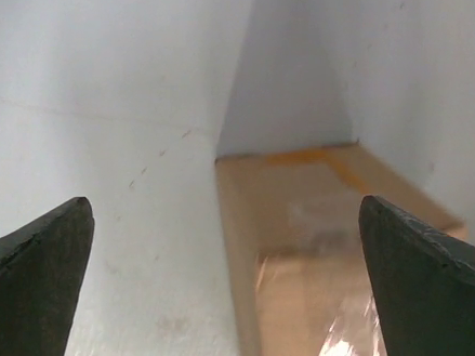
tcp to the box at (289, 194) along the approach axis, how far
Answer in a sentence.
I'd say 5.3 cm.
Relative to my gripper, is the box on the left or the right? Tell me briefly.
right
